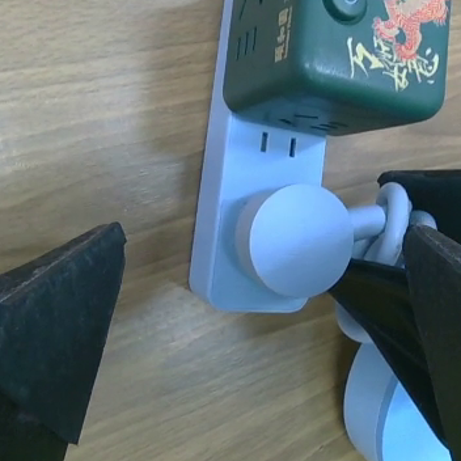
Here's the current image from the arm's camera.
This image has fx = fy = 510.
* **the power strip near column 252, row 159 depth along approach from fingertips:** 4.8 centimeters
* **the plug near column 339, row 33 depth along approach from fingertips:** 4.0 centimeters
* **the plug near column 339, row 33 sideways correction:** right 2.2 centimeters
* **fingertip-to-power strip near column 252, row 159 lateral offset:** left 0.6 centimeters
